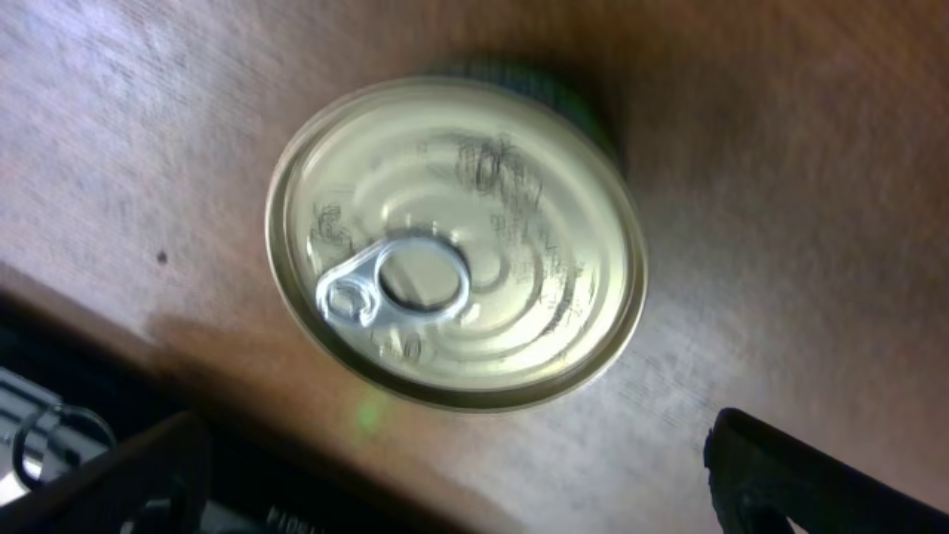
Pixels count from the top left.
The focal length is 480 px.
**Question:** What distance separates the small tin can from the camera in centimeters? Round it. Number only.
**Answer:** 9

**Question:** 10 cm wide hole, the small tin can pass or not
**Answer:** yes

